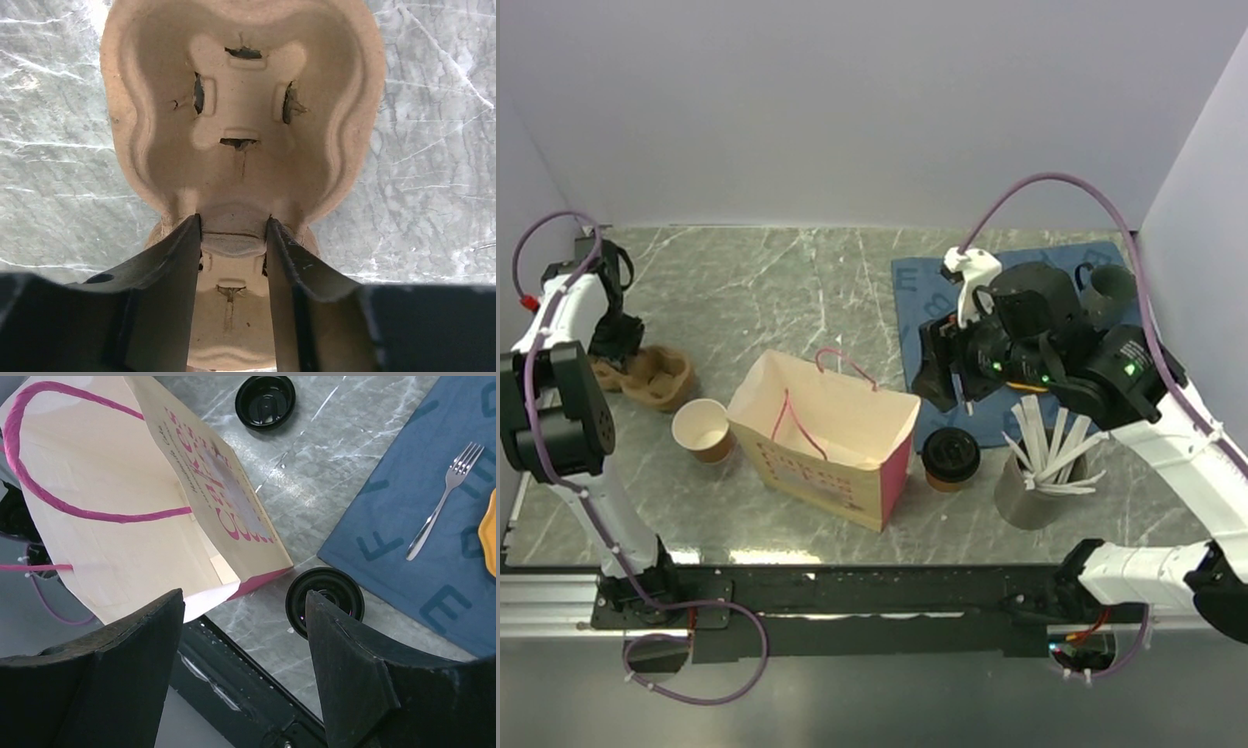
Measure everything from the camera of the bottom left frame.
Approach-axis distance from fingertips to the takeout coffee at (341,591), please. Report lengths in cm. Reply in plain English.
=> The gripper's remaining advance to be level with the takeout coffee at (341,591) is 10.9 centimeters.
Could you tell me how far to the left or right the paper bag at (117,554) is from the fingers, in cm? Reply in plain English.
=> The left/right displacement of the paper bag at (117,554) relative to the tool tip is 12.8 centimeters left.
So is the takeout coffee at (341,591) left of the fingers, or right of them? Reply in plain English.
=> Relative to my fingers, the takeout coffee at (341,591) is on my right.
